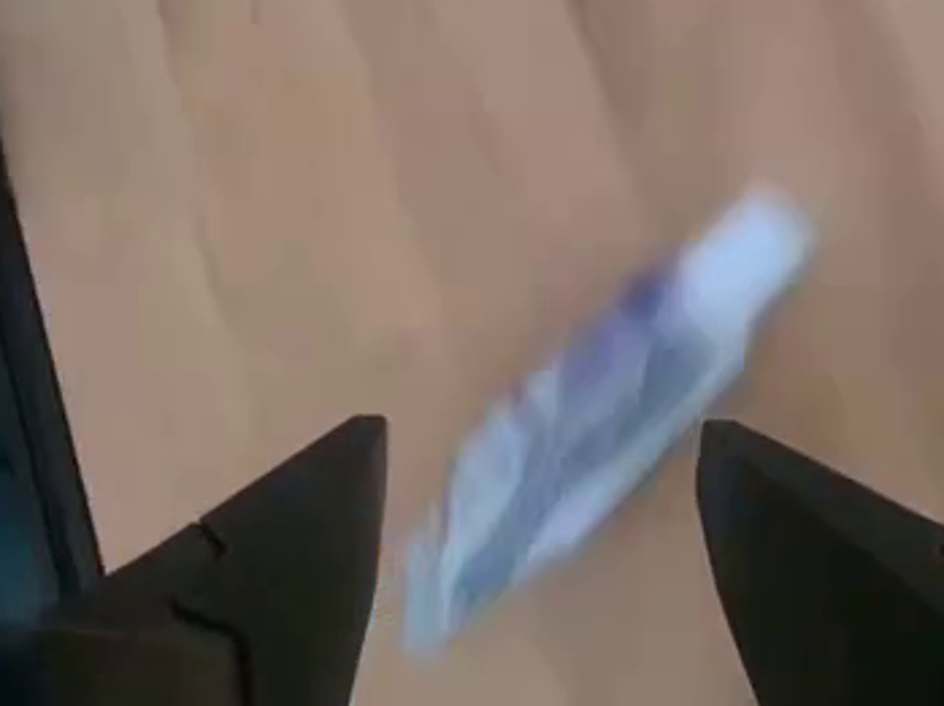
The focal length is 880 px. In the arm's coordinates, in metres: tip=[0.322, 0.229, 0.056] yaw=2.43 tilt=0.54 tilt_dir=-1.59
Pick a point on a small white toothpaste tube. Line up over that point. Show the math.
Small white toothpaste tube: at (572, 442)
Where the gripper would land: (641, 417)
Error right in the image ≈ -0.012 m
Error up in the image ≈ -0.005 m
Image right, in the arm's axes = (cos(yaw), sin(yaw)) = (cos(2.43), sin(2.43)) = (-0.757, 0.653)
Image up, in the arm's axes = (-sin(yaw), cos(yaw)) = (-0.653, -0.757)
Move = error right × image right + error up × image up = -0.012 × (-0.757, 0.653) + (-0.005) × (-0.653, -0.757) = (0.012, -0.004) m
Target = tip + move = (0.322, 0.229) + (0.012, -0.004) = (0.334, 0.225) m
Distance to move = √(0.012² + (-0.004)²) = 0.013 m
Lined up to begin with (within 0.02 m)? 0.013 < 0.02, so yes
